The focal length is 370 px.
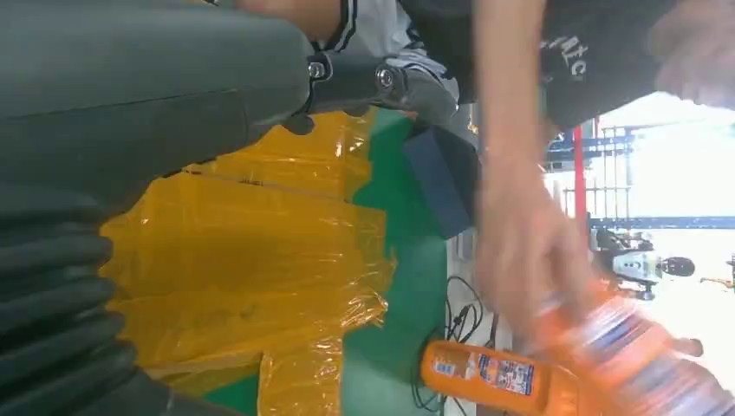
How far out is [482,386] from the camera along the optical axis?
55.4cm

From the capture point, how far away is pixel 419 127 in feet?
1.95

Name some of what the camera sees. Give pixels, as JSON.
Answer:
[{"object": "yellow sheet", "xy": [242, 260]}]
